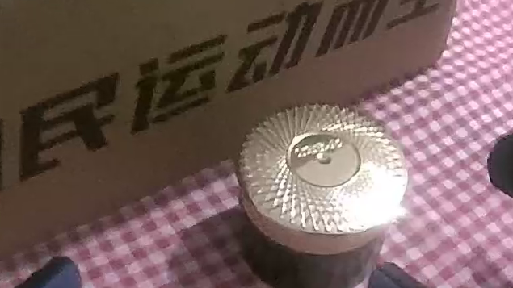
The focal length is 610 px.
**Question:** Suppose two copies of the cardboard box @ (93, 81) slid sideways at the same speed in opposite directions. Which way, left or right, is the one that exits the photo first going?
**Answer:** Left

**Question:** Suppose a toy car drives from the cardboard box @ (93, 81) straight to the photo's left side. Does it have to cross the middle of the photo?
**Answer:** No

